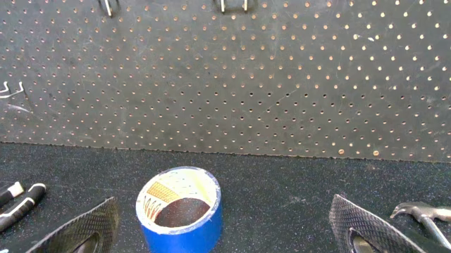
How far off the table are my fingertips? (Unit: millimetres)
Approx. 155 millimetres.

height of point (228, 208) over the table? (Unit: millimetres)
Approx. 0 millimetres.

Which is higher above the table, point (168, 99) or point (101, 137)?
Point (168, 99).

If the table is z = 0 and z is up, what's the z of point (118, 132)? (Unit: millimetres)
Approx. 31 millimetres.

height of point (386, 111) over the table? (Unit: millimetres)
Approx. 81 millimetres.

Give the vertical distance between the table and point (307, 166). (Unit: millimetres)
Approx. 0 millimetres.

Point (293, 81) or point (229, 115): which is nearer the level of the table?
Point (229, 115).

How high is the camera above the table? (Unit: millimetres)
Approx. 233 millimetres.

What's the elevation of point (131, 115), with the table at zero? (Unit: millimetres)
Approx. 64 millimetres.

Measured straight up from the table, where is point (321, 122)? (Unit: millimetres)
Approx. 62 millimetres.

